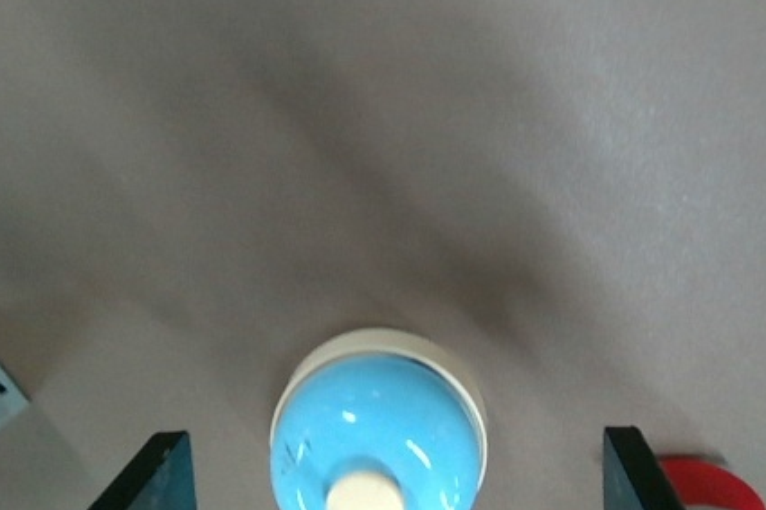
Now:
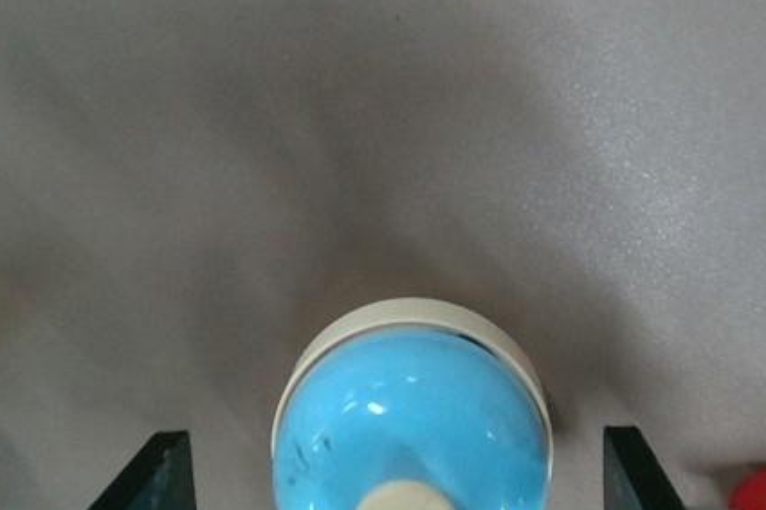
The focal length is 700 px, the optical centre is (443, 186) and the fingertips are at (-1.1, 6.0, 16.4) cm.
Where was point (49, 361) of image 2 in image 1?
[98, 379]
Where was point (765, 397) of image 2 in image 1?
[662, 401]
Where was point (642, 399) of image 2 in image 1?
[567, 400]
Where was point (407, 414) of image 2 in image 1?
[368, 421]
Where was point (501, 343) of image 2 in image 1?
[446, 362]
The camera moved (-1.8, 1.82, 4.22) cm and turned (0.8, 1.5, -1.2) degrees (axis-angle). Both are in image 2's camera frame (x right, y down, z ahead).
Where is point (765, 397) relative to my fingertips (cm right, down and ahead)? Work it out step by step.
Same point in image 1: (662, 401)
Lens distortion: small
Without the rotation = (662, 401) rotated by (-0.8, -1.5, 1.2) degrees = (638, 414)
Shift in x = 638 - 765 = -127 px
Pixels from centre = 638 - 443 = 195 px
Depth = (focal length * move right - pixels from centre * move ahead) / shift = (700 * (-1.8) - 195 * 4.22) / (-127) = (-1260 - 822.9) / (-127) = -2082.9 / (-127) = 16.4 cm
Right of the camera = (x - centre x) * depth / focal length = (765 - 443) * 16.4 / 700 = 7.5 cm
Down from the camera = (y - centre y) * depth / focal length = (397 - 186) * 16.4 / 700 = 4.9 cm
From the fingertips = (right, down, depth) - fingertips = (7.5, 4.9, 16.4) - (-1.1, 6.0, 16.4) = (8.6, -1.1, 0.0) cm
Would the fingertips close on that exact spot? no
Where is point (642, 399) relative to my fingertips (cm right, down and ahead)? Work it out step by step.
Same point in image 1: (567, 400)
Lens distortion: small
Without the rotation = (567, 400) rotated by (-0.8, -1.5, 1.2) degrees = (544, 412)
Shift in x = 544 - 642 = -98 px
Pixels from centre = 544 - 443 = 101 px
Depth = (focal length * move right - pixels from centre * move ahead) / shift = (700 * (-1.8) - 101 * 4.22) / (-98) = (-1260 - 426.22) / (-98) = -1686.22 / (-98) = 17.2 cm
Right of the camera = (x - centre x) * depth / focal length = (642 - 443) * 17.2 / 700 = 4.9 cm
Down from the camera = (y - centre y) * depth / focal length = (399 - 186) * 17.2 / 700 = 5.2 cm
From the fingertips = (right, down, depth) - fingertips = (4.9, 5.2, 17.2) - (-1.1, 6.0, 16.4) = (6.0, -0.8, 0.8) cm
Would the fingertips close on that exact spot? no
